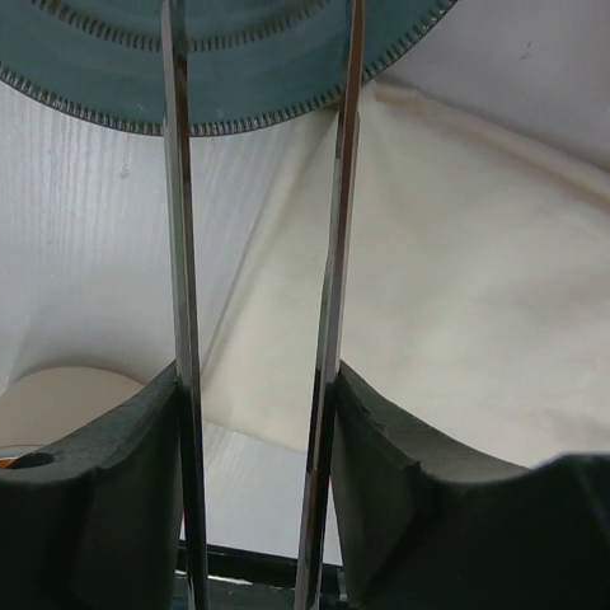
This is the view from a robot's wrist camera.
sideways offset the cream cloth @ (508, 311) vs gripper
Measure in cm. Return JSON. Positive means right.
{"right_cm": 11.3}
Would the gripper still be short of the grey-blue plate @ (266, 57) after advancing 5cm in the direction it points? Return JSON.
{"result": true}
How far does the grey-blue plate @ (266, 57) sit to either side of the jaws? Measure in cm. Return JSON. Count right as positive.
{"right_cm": 0.3}
